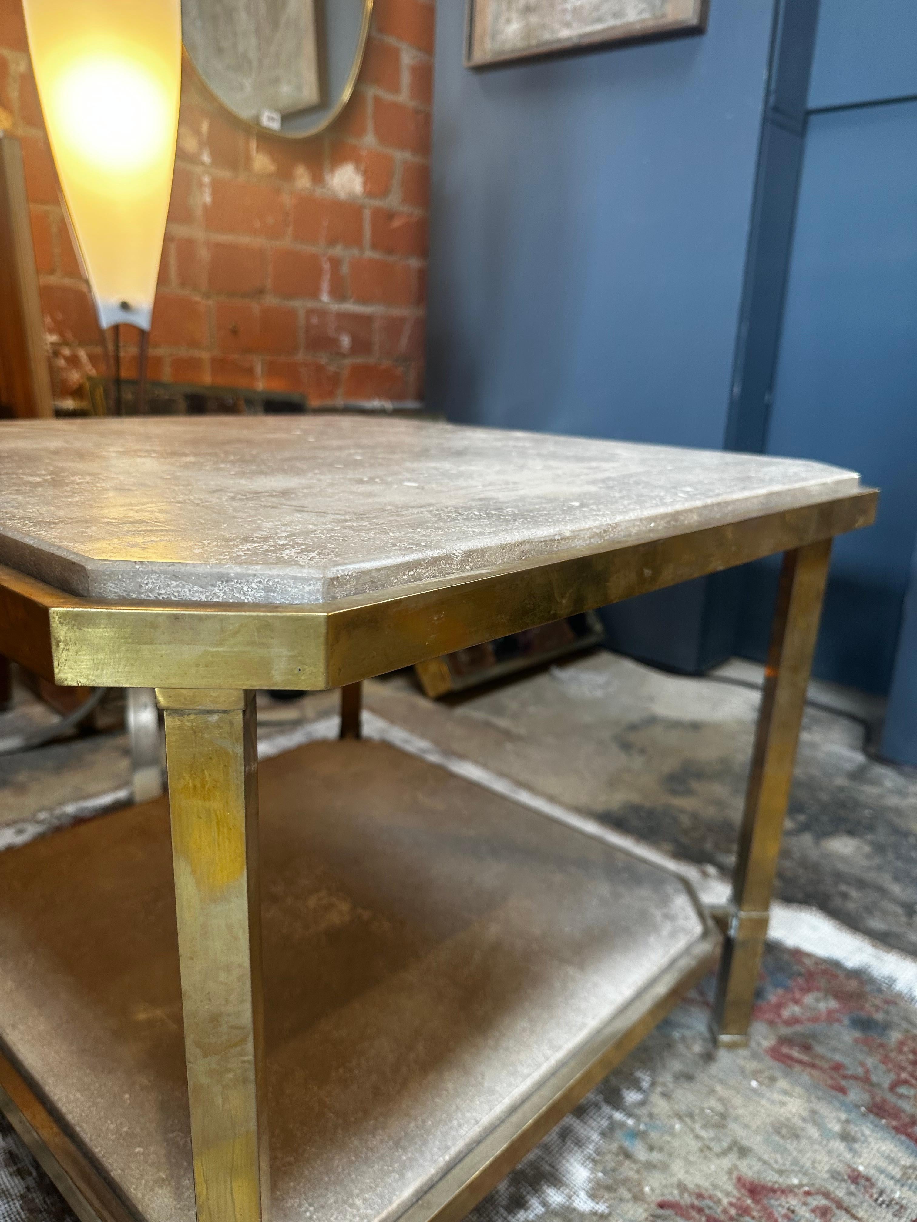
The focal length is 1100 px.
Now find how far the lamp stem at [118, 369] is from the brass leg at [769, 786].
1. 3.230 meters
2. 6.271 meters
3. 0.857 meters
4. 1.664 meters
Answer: 3
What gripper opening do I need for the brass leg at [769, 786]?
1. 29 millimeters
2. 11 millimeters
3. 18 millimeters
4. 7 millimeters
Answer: 1
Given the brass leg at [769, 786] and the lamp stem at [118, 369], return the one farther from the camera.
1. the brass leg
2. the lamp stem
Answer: 2
